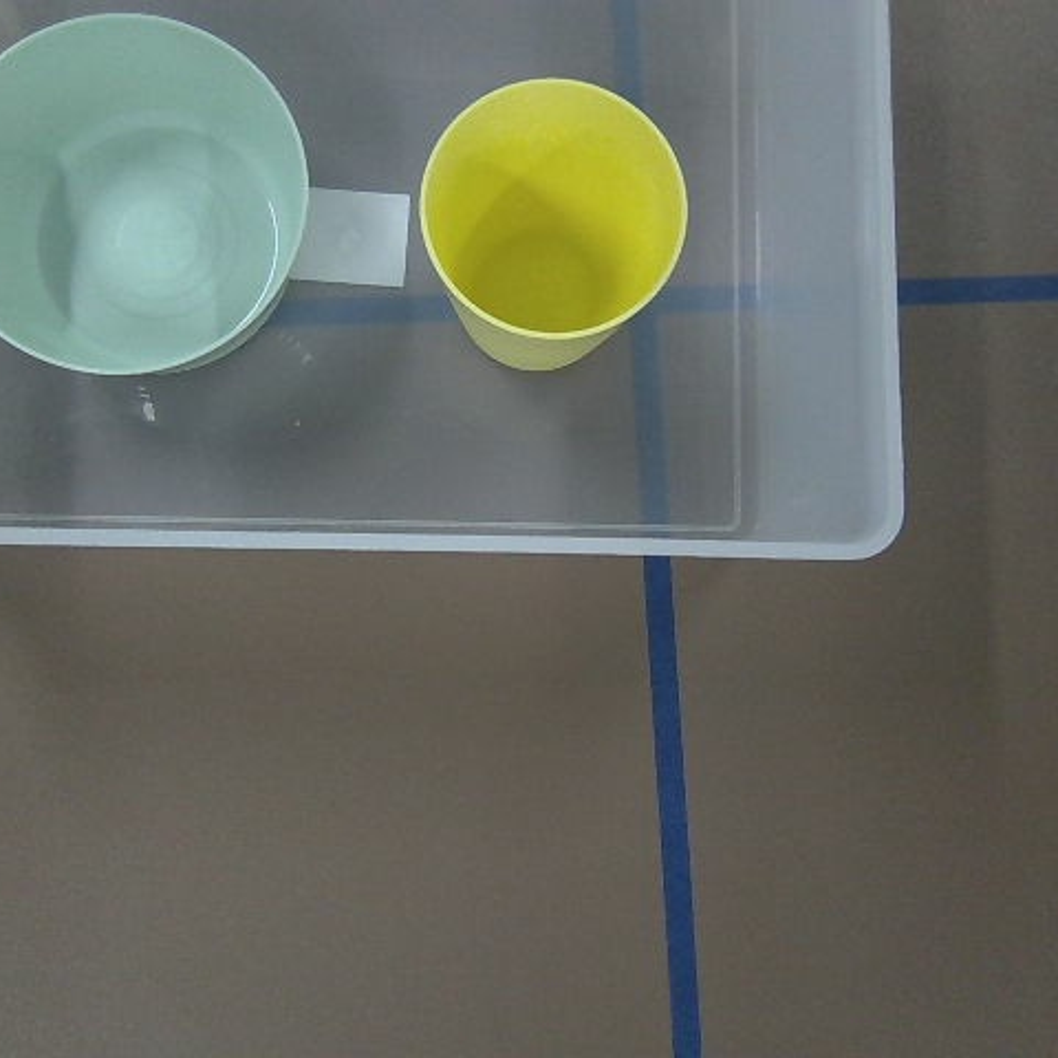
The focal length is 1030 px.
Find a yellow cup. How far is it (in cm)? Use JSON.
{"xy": [554, 210], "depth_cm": 35.7}
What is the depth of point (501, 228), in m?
0.362
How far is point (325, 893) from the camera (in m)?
0.357
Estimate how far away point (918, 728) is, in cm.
36.8
